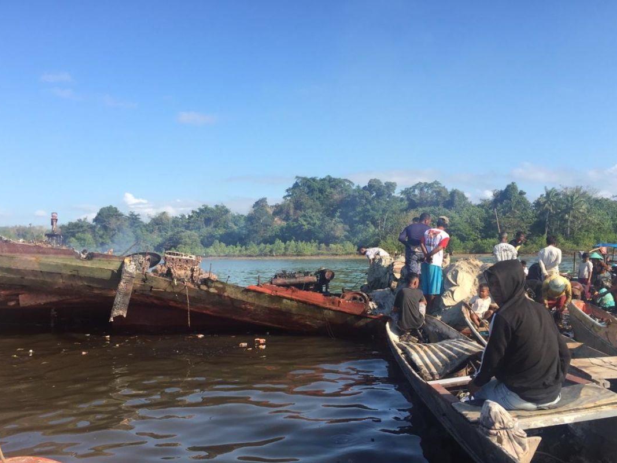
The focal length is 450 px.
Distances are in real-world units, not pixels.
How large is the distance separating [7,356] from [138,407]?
3797 mm

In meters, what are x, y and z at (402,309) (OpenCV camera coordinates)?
(1.59, 1.33, 7.78)

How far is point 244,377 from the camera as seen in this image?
7273mm

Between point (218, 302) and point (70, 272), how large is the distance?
3.10m

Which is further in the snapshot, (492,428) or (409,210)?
(409,210)

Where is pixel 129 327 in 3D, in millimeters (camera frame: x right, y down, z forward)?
(-3939, 2111, 9912)

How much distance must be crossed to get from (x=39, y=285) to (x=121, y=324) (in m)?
1.84

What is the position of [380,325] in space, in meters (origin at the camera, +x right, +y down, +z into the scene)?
(1.50, 1.97, 9.56)

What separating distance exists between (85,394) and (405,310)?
201 inches

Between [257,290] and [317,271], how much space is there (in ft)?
9.42

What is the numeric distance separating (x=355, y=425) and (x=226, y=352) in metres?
3.73

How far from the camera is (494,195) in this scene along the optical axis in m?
63.4

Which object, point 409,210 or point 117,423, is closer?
point 117,423

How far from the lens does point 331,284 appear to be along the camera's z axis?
1970 cm

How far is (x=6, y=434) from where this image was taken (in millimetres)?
5083

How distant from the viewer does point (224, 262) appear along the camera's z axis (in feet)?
172

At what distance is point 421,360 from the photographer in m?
6.16

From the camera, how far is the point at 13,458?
3219 millimetres

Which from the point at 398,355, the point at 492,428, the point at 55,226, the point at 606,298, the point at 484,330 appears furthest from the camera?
the point at 55,226

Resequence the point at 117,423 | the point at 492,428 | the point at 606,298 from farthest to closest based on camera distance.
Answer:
the point at 606,298, the point at 117,423, the point at 492,428

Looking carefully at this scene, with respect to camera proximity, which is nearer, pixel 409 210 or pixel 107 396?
pixel 107 396

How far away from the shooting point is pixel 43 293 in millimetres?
9502

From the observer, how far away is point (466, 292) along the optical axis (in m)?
10.0
